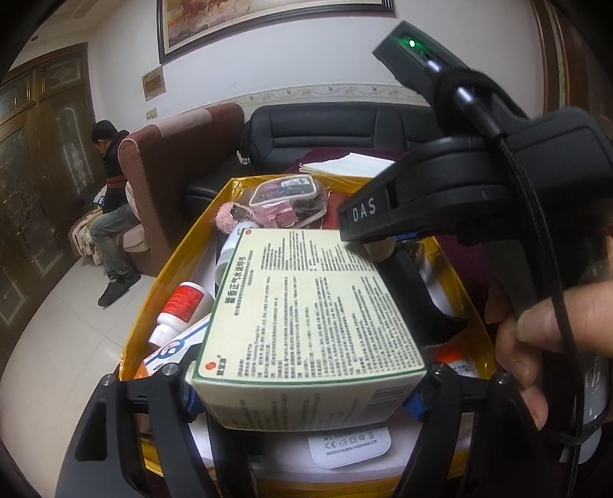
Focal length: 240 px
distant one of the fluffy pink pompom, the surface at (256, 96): the surface at (256, 96)
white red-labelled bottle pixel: (180, 312)
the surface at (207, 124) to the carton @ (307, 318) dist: 57.9 inches
